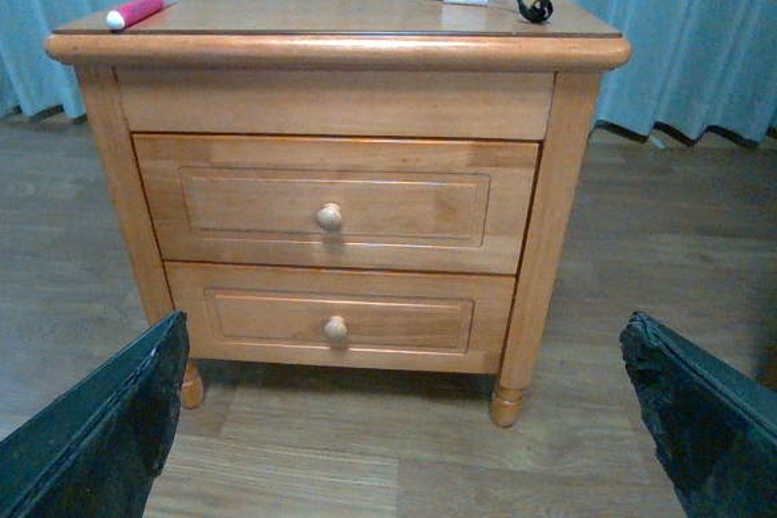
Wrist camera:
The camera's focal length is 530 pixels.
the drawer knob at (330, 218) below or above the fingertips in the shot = above
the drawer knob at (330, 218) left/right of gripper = left
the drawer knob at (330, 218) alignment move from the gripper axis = 3.1 cm left and 19.3 cm down
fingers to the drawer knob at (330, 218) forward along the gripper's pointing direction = 35.4 cm
